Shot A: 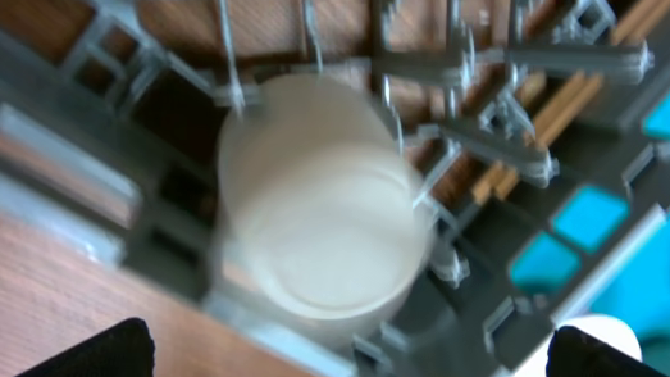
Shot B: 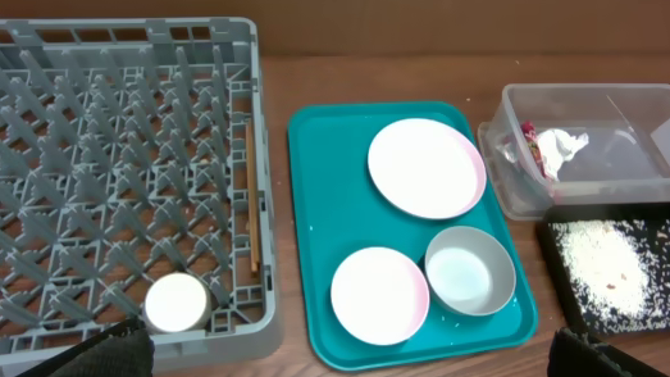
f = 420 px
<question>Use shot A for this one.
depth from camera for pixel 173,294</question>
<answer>approx. 12.9 centimeters</answer>
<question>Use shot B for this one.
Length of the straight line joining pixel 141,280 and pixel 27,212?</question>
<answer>approx. 16.4 centimeters</answer>
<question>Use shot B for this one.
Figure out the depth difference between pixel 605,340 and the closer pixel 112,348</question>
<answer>approx. 45.5 centimeters</answer>
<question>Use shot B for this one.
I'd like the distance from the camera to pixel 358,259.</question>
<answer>approx. 52.4 centimeters</answer>
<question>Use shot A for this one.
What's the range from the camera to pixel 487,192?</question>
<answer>approx. 23.4 centimeters</answer>
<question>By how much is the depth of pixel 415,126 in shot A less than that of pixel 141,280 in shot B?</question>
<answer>30.2 centimeters</answer>
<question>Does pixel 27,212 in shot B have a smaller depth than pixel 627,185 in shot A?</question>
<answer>no</answer>
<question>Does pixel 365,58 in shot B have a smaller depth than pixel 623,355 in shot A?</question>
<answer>no</answer>
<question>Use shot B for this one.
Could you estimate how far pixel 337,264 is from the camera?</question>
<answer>approx. 56.4 centimeters</answer>
